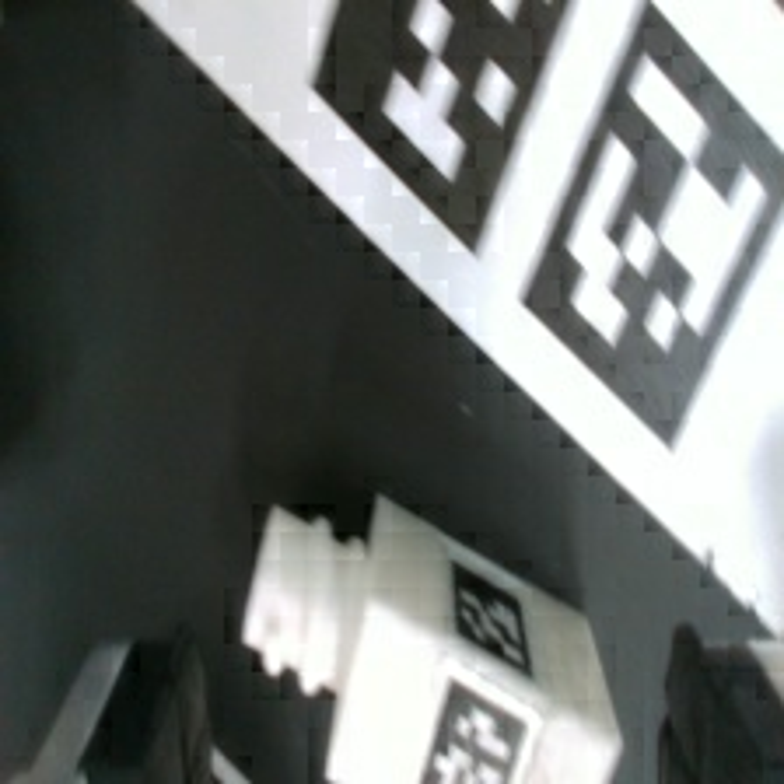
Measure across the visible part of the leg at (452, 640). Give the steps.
Actual size ≈ 9.1 cm
Edge pixels: (246, 640), (593, 640)
Size in the image = 593 − 246 = 347 px
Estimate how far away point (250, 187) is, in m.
0.138
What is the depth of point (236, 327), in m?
0.145
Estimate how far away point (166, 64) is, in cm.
13.3
